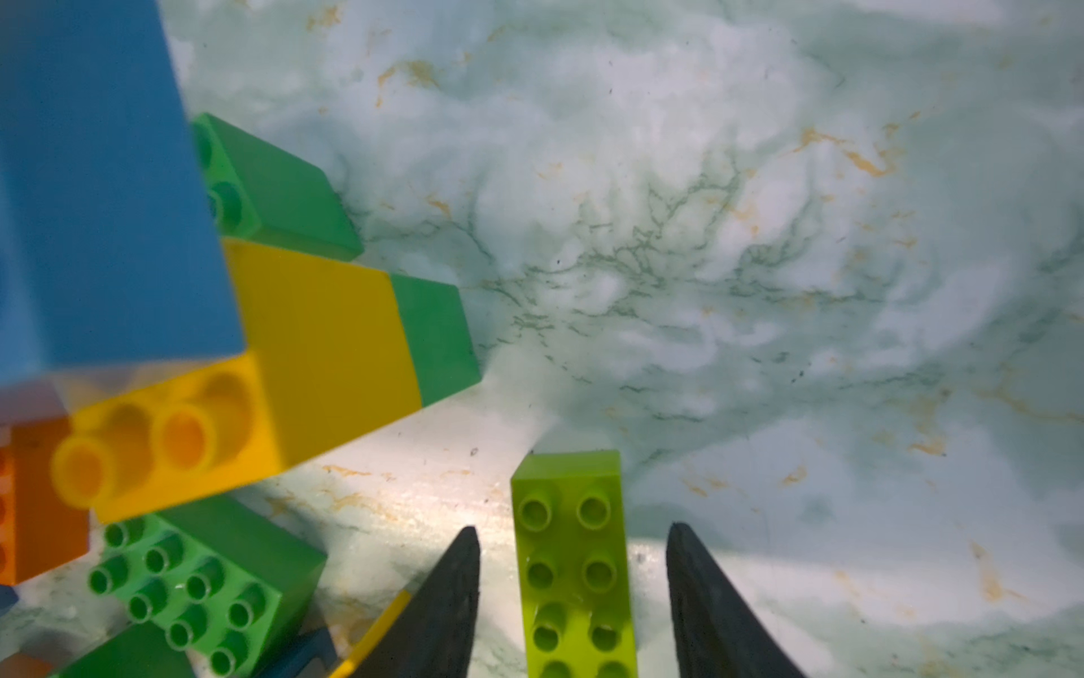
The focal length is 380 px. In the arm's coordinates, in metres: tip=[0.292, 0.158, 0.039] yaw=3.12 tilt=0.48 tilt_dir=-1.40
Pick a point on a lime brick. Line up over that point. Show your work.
Lime brick: pixel (571, 586)
Spot straight below the gripper: (565, 547)
Error right in the picture ≈ 0.001 m
Error up in the picture ≈ -0.006 m
Picture right, in the arm's axes = (cos(yaw), sin(yaw)) = (cos(3.12), sin(3.12)) = (-1.000, 0.022)
Picture up, in the arm's axes = (-sin(yaw), cos(yaw)) = (-0.022, -1.000)
Move = error right · picture right + error up · picture up = 0.001 · (-1.000, 0.022) + (-0.006) · (-0.022, -1.000) = (-0.001, 0.006) m
Target = tip + move = (0.292, 0.158) + (-0.001, 0.006) = (0.291, 0.164) m
Distance to move = √((-0.001)² + 0.006²) = 0.006 m
Already lined up (within 0.02 m)? 0.006 < 0.02, so yes
